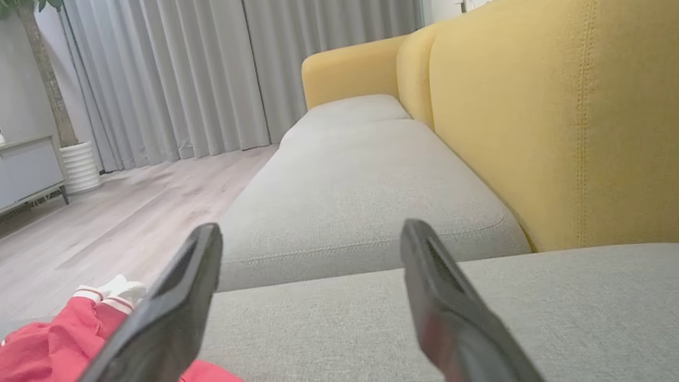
the camera and pixel (176, 54) less than 3 m apart? Yes or no?

No

More than 9 m between the camera and pixel (259, 122)? Yes or no?

No

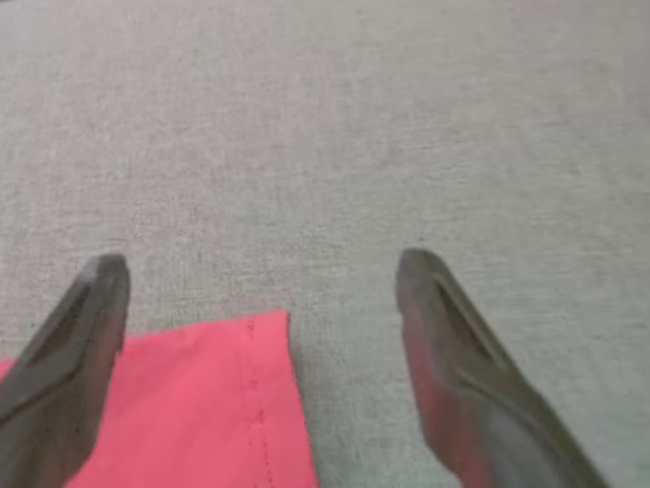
the camera and pixel (535, 177) less than 0.1 m apart? Yes or no?

No

More than 0.43 m between the camera and pixel (256, 383)? Yes or no?

No

